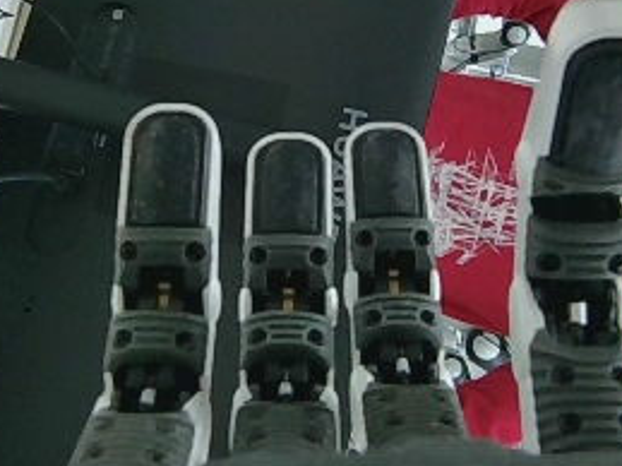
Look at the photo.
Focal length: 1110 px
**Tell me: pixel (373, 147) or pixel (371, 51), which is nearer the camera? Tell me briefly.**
The closer one is pixel (373, 147).

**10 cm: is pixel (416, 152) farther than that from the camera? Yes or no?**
Yes

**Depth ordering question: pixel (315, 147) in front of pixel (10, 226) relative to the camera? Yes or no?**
Yes

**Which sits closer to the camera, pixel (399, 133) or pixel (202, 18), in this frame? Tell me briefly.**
I'd say pixel (399, 133).

